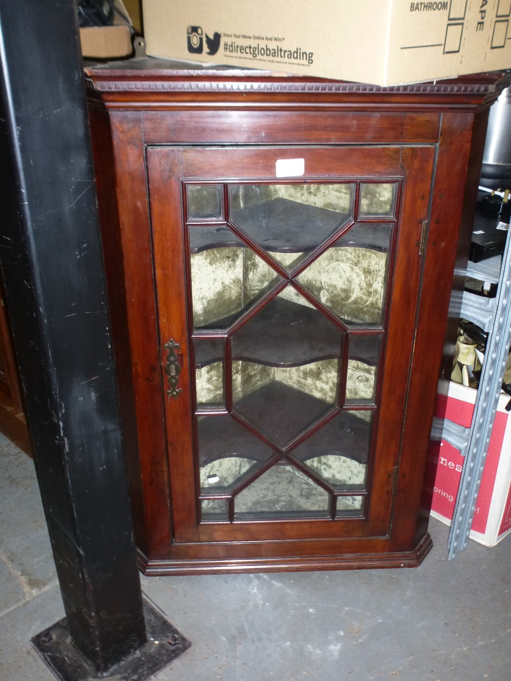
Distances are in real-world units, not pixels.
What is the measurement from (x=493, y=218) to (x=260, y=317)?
773 millimetres

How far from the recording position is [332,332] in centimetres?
146

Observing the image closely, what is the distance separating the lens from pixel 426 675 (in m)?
1.45

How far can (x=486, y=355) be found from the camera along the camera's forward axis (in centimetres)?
157

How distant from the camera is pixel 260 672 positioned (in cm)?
146

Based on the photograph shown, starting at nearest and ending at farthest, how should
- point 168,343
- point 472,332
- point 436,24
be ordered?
point 436,24 < point 168,343 < point 472,332

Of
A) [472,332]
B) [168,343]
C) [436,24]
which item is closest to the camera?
[436,24]

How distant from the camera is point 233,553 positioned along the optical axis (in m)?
1.70

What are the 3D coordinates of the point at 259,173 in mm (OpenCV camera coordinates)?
(9, -337, 1258)

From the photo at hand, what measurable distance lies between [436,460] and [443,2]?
3.69 feet

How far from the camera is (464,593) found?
167 cm

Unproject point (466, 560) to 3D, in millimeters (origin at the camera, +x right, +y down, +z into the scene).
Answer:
(605, 630, 1779)

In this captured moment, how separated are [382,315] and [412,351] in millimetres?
118

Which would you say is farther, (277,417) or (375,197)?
(277,417)

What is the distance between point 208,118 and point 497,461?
1.20m

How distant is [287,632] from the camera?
1556mm

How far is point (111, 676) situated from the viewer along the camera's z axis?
1.44 m

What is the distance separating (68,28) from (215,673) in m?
1.37

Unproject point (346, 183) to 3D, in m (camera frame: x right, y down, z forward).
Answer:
(0.19, -0.33, 1.29)

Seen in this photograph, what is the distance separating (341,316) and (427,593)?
811mm

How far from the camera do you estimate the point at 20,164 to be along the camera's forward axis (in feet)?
3.07

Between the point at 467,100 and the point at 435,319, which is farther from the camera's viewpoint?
the point at 435,319

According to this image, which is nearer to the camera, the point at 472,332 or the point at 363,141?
the point at 363,141
